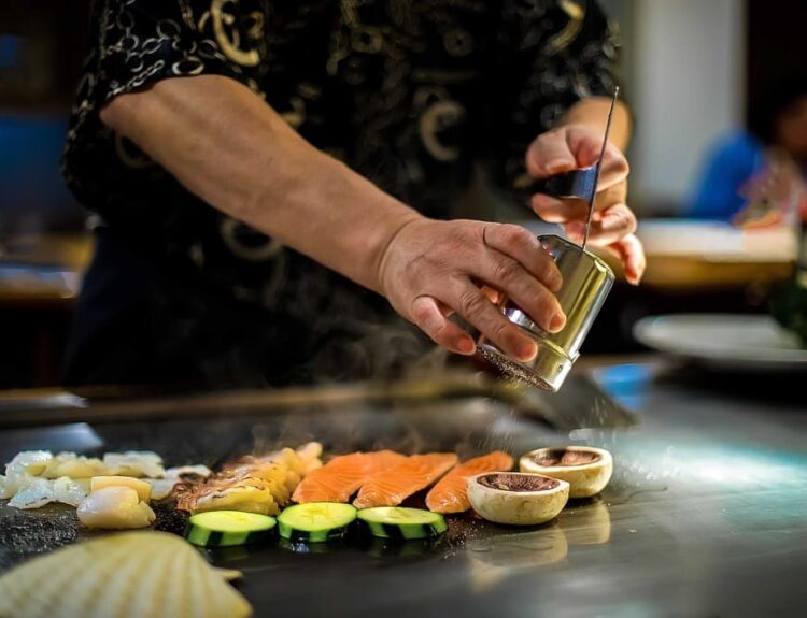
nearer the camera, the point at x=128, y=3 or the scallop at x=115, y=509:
the scallop at x=115, y=509
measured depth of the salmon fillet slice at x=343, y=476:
37.0 inches
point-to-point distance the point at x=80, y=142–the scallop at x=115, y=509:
13.8 inches
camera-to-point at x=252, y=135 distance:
37.4 inches
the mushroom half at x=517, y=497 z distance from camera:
33.7 inches
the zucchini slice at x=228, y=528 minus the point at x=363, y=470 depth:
-5.1 inches
